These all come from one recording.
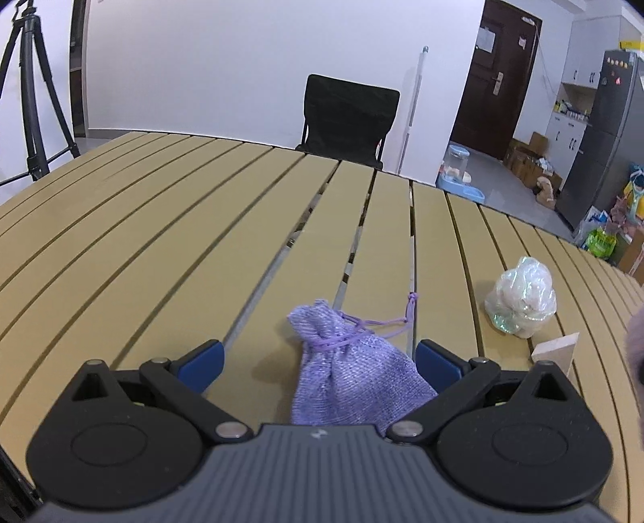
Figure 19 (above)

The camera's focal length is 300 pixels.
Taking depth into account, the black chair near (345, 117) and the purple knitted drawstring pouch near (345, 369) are 43.7 inches apart.
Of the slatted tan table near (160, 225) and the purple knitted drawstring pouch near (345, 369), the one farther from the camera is the slatted tan table.
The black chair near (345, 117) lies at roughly 41.6 inches from the camera.
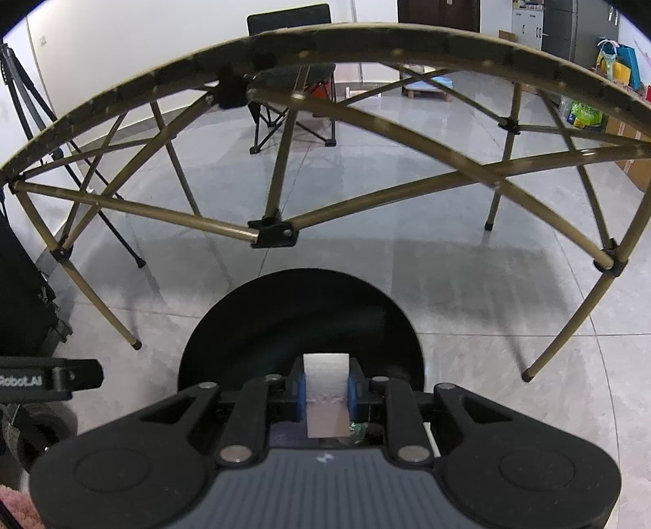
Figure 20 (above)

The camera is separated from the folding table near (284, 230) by 11.3 inches.
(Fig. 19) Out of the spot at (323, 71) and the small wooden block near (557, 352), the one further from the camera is the spot at (323, 71).
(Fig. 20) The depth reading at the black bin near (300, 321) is 14.3 inches.
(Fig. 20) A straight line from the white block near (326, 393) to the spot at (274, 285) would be 8.4 inches long.
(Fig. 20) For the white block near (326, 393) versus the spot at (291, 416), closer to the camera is the spot at (291, 416).
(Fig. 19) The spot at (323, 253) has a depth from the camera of 10.8 inches.
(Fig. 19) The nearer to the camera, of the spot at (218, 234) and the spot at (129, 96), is the spot at (218, 234).
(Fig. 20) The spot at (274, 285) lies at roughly 12.5 inches from the camera.
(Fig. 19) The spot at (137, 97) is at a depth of 64.0 inches.
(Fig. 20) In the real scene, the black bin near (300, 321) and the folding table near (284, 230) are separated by 4.8 inches, point to point.
